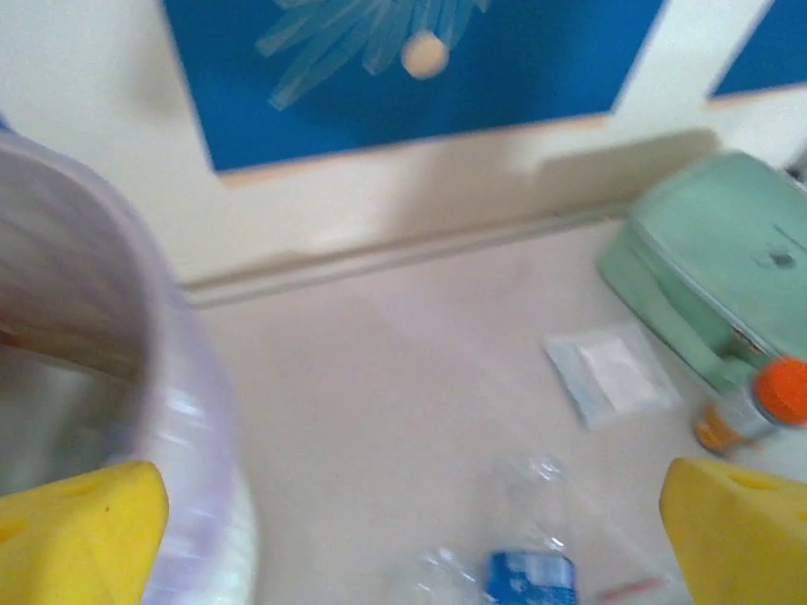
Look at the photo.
### What's the distance between the gripper's fingertips and the orange-capped jar located at [744, 416] in mm?
roughly 428 mm

